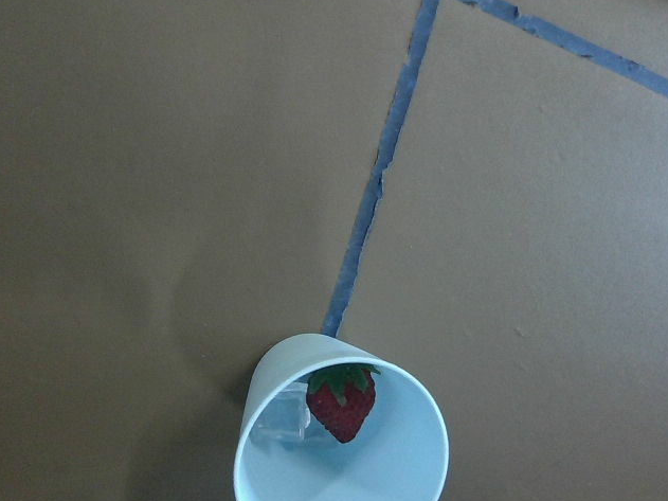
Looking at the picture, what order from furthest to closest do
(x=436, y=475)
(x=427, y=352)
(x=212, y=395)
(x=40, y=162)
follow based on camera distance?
(x=427, y=352) → (x=212, y=395) → (x=40, y=162) → (x=436, y=475)

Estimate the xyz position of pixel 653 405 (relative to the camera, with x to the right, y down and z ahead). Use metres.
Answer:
(0.200, 0.097, 0.305)

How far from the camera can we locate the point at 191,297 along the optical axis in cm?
23.7

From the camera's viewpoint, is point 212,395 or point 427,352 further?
point 427,352

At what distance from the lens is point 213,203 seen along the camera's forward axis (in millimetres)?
236

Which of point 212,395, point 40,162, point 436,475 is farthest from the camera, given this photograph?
point 212,395

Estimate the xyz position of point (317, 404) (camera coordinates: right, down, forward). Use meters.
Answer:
(-0.008, 0.070, 0.224)

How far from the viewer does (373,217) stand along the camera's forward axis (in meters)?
0.254

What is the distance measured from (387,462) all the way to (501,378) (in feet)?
0.330

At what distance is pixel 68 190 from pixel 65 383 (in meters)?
0.089

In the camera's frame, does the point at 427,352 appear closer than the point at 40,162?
No

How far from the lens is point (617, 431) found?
0.300 meters

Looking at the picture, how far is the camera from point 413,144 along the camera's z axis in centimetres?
25.7

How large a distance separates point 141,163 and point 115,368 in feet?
0.315

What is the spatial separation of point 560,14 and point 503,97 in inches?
2.30

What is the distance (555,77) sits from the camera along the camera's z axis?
274mm

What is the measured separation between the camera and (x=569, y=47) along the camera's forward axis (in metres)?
0.274

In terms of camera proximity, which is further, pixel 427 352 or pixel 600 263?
pixel 600 263

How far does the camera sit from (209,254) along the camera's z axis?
23.7 cm

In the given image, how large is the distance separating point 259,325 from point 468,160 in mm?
140

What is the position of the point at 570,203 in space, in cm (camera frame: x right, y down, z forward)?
(13.5, -2.7, 28.2)

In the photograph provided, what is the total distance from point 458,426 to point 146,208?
0.202 m

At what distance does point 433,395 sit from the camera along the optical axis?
27.0 centimetres
